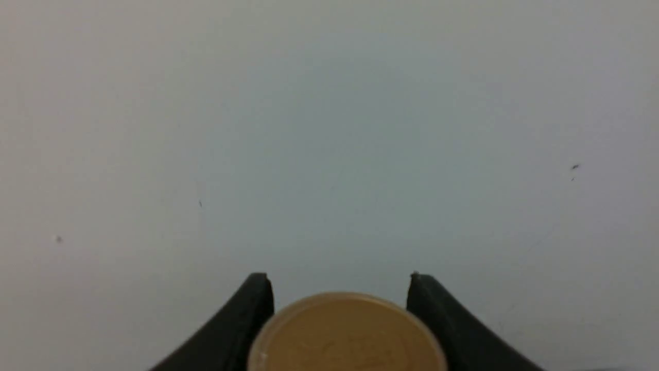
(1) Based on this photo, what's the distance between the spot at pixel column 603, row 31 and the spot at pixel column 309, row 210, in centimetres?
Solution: 16 cm
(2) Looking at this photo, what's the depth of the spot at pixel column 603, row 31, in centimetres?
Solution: 21 cm
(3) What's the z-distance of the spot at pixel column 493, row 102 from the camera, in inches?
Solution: 9 in
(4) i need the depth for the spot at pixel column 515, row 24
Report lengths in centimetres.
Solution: 20 cm
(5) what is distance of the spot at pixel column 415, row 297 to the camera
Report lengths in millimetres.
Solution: 107 mm
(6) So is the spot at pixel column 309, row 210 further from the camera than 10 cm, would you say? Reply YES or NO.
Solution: YES
